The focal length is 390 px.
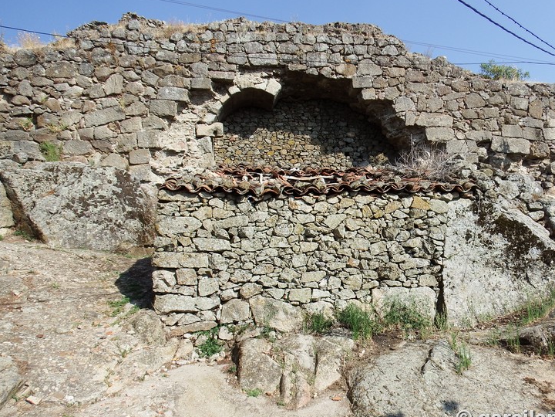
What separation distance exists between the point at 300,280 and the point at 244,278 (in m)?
0.74

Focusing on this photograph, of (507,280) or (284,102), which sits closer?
(507,280)

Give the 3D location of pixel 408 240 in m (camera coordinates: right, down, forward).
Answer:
(1.83, 0.45, 5.40)

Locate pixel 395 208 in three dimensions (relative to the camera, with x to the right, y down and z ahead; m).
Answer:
(1.65, 0.00, 5.43)

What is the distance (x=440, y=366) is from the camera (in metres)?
4.27

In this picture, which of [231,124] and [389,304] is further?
[231,124]

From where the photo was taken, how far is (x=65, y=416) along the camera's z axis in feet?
12.0

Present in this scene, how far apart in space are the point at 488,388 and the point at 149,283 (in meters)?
4.66

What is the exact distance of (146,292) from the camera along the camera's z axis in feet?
18.6

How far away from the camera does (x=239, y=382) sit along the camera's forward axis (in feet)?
14.2

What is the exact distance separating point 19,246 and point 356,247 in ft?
17.8

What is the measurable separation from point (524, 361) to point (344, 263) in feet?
7.47

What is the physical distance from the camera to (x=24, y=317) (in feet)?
15.6

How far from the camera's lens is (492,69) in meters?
18.8

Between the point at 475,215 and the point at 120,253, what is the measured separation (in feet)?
19.6

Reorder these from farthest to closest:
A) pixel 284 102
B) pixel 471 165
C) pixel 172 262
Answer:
1. pixel 284 102
2. pixel 471 165
3. pixel 172 262

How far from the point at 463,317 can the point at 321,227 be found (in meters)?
2.29

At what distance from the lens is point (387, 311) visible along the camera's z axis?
17.3 ft

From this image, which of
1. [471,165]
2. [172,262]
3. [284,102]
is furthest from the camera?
[284,102]

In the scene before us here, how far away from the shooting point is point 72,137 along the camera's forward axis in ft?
28.0

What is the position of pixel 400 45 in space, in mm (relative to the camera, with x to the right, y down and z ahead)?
(2957, -3900, 9223)

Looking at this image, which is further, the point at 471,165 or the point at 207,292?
the point at 471,165

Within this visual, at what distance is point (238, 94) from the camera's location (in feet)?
29.4
